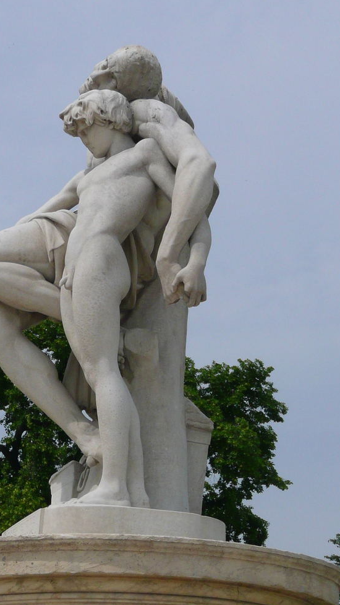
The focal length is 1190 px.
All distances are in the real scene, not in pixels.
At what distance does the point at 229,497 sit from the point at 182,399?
16.0 meters

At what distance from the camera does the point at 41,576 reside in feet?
16.2

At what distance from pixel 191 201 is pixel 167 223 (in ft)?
1.05

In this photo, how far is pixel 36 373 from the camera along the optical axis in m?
6.00

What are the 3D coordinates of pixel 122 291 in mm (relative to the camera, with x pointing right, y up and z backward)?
(-231, 53, -5793)

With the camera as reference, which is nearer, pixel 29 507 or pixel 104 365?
pixel 104 365

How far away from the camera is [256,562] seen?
513cm

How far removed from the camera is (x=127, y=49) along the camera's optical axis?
6542 millimetres

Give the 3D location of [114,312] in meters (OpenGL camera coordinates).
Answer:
(-0.27, -0.05, -5.70)

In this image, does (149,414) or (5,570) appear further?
(149,414)

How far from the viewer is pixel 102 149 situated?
20.7ft

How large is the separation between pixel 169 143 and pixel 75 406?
144 centimetres

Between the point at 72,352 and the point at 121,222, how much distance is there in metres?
0.70

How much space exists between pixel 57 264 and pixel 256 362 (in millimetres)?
18899

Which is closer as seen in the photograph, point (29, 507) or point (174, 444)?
point (174, 444)

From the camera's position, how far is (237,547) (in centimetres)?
504

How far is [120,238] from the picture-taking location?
5.91 meters

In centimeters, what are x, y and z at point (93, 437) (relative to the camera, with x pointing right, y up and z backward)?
(-37, -65, -578)

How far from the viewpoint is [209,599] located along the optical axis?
16.7 ft

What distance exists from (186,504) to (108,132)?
1979 millimetres

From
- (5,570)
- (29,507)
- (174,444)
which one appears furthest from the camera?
(29,507)

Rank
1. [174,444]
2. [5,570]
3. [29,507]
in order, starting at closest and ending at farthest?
[5,570]
[174,444]
[29,507]

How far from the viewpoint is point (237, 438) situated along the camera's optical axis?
2179 cm
